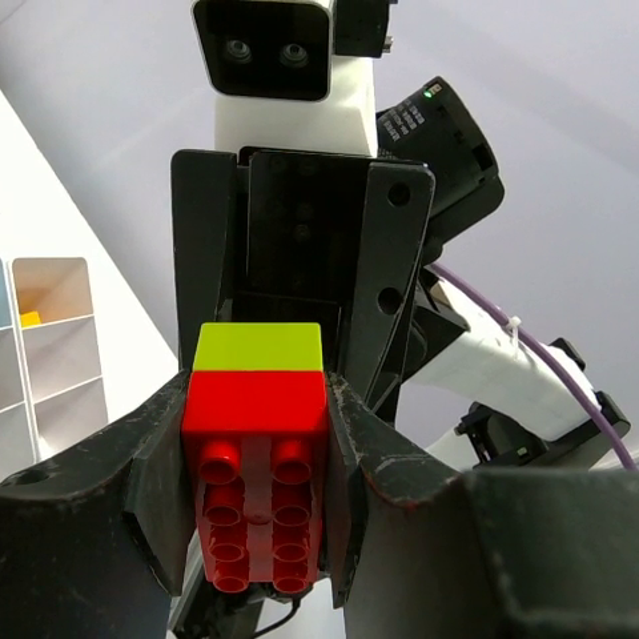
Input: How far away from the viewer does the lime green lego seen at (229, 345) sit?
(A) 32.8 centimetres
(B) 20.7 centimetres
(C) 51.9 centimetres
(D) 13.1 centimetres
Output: D
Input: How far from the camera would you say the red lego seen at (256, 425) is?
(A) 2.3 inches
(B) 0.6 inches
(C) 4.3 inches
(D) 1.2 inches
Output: C
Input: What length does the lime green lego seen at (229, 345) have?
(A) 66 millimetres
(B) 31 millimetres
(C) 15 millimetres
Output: B
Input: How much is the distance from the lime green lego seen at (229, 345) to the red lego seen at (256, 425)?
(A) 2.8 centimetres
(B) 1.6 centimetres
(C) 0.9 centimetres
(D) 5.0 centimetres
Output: A
